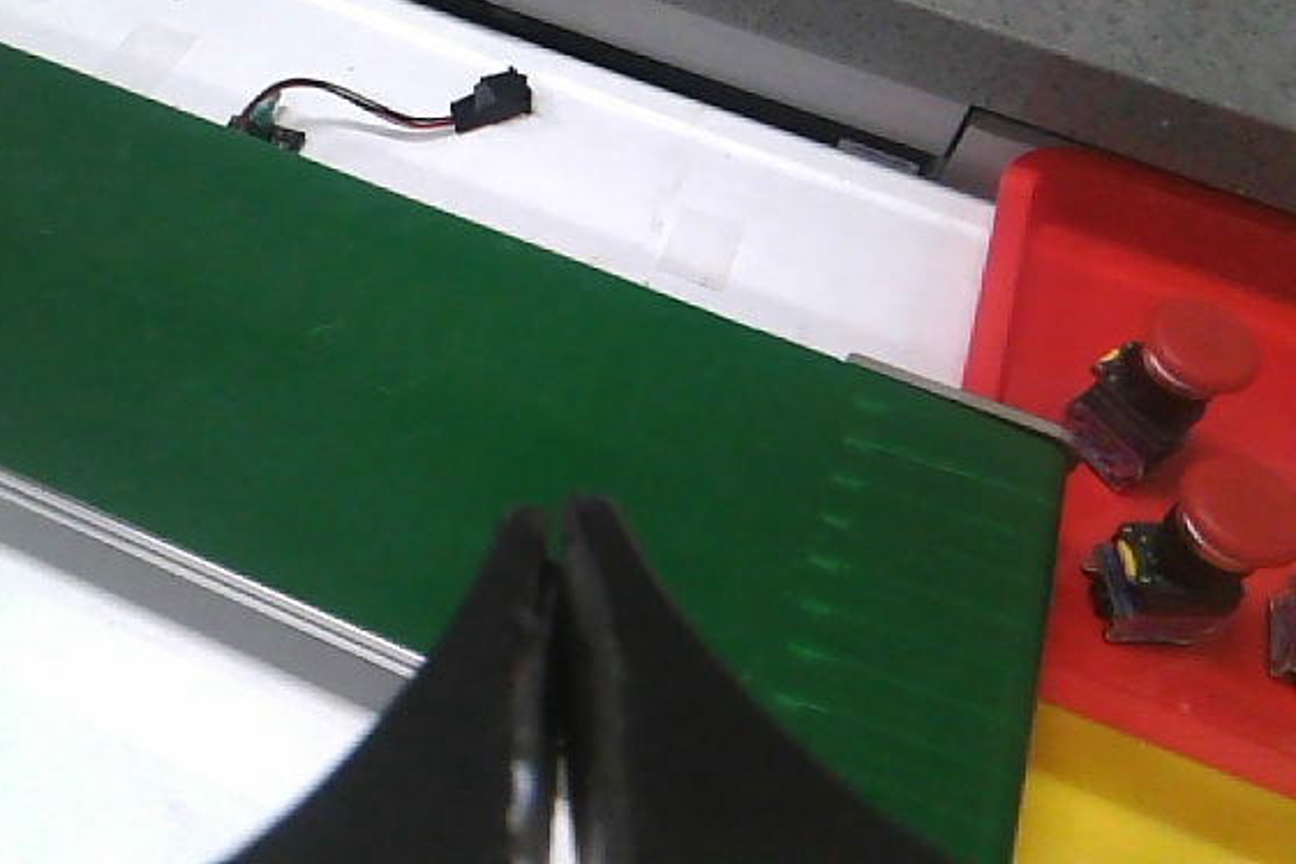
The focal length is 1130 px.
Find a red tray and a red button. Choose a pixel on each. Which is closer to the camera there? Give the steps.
Red tray: at (1098, 234), depth ≈ 51.4 cm
Red button: at (1200, 345), depth ≈ 39.3 cm
Depths: 39.3 < 51.4
Closer to the camera: red button
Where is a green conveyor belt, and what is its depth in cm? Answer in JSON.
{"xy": [246, 349], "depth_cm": 36.9}
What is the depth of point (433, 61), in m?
0.559
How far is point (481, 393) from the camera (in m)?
0.367
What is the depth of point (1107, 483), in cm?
44.0
